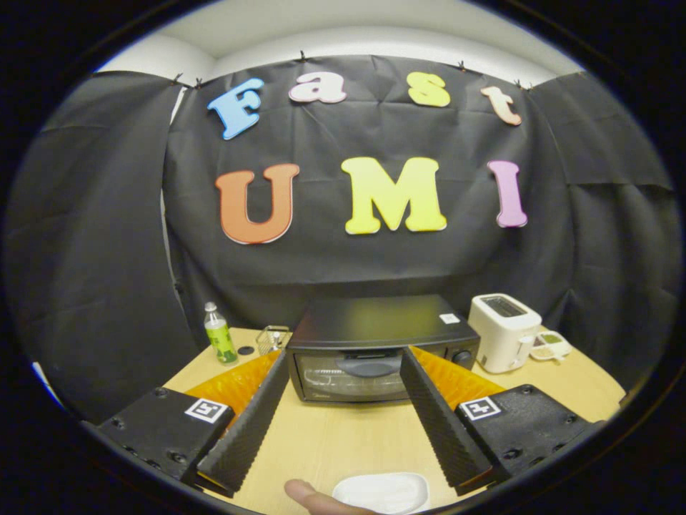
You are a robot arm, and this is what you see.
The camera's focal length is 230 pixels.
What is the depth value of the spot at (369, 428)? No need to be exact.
311 mm
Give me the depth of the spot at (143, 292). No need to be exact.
610 mm
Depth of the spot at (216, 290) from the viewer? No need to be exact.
782 mm
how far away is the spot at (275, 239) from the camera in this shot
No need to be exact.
756 mm
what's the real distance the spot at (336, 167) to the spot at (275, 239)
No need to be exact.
352 mm
